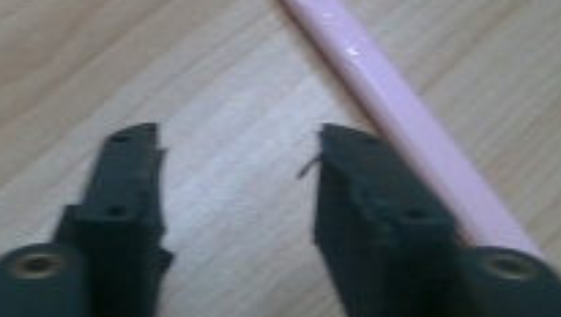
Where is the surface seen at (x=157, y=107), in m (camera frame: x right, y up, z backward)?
(-0.031, 0.013, -0.147)

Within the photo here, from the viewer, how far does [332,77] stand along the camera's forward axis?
16.0cm

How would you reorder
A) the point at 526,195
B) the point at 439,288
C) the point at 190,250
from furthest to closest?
1. the point at 526,195
2. the point at 190,250
3. the point at 439,288

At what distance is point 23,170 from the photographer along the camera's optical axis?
13.3 centimetres

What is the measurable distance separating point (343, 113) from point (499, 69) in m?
0.05

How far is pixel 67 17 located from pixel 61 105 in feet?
0.09

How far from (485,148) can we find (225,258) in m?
0.07

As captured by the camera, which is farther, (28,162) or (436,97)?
(436,97)

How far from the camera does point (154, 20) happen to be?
0.519 feet

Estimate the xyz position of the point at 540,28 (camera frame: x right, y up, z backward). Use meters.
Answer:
(0.073, 0.037, -0.180)

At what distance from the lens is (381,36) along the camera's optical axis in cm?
16.9

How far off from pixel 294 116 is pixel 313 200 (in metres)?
0.02

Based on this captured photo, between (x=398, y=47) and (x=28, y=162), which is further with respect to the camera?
(x=398, y=47)

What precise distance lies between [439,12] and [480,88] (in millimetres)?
26

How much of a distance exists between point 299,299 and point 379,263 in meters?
0.06

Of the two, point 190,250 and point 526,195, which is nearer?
point 190,250

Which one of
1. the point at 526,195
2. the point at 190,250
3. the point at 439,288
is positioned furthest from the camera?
the point at 526,195

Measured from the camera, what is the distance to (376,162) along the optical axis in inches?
3.84

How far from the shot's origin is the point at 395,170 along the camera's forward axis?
0.10 m

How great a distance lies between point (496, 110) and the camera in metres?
0.17

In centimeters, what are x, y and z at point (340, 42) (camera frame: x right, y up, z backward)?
(1.5, 3.1, -16.4)

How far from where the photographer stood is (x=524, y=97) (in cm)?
16.8

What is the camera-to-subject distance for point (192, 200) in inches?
5.42
